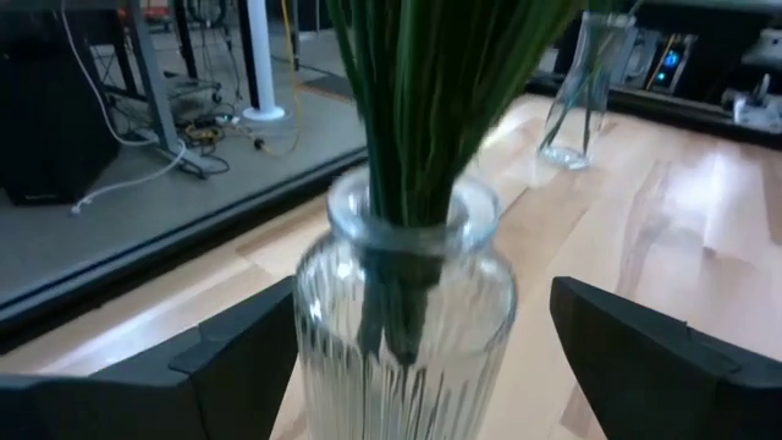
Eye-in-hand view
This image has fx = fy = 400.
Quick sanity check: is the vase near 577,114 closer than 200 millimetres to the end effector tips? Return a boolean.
False
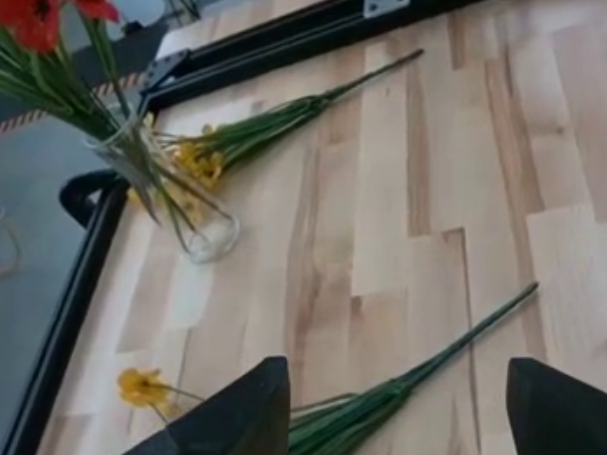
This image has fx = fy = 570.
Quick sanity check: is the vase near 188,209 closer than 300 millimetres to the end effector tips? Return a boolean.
False
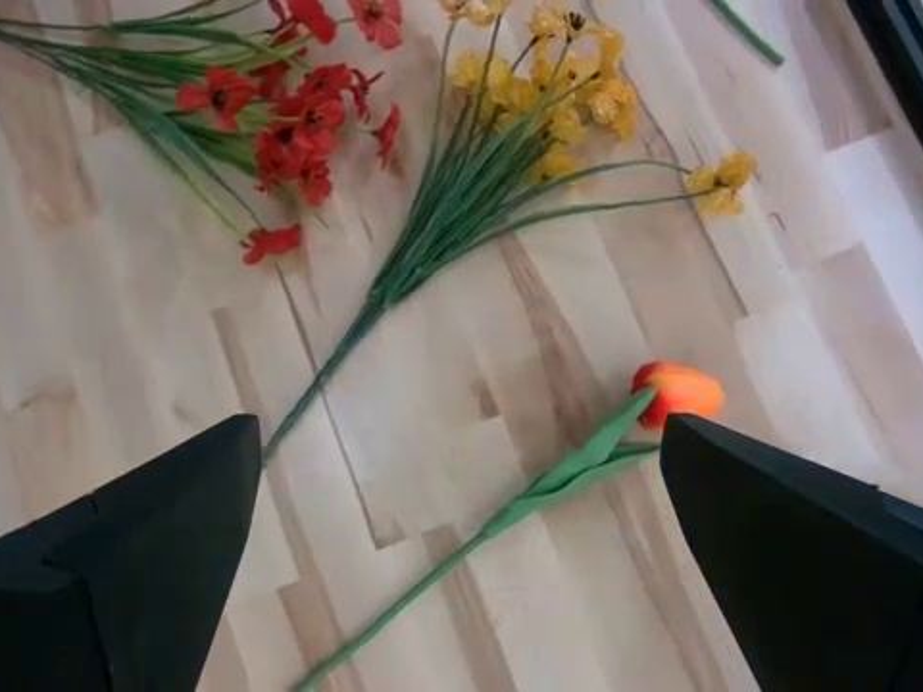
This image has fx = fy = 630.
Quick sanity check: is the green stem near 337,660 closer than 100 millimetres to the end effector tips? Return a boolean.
False
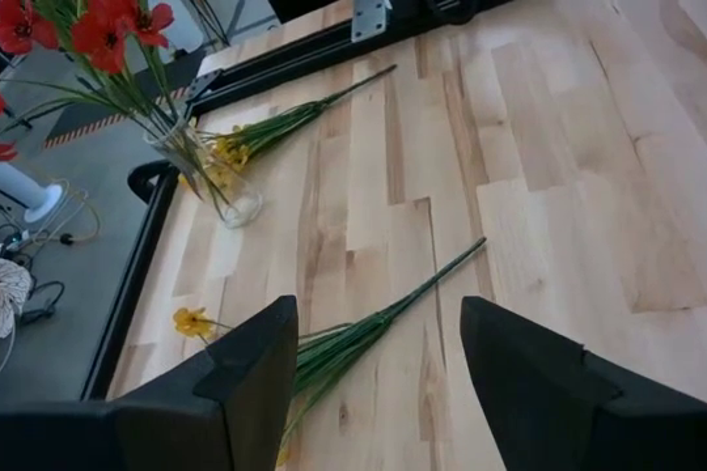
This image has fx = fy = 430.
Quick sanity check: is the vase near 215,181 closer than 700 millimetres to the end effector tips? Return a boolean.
True
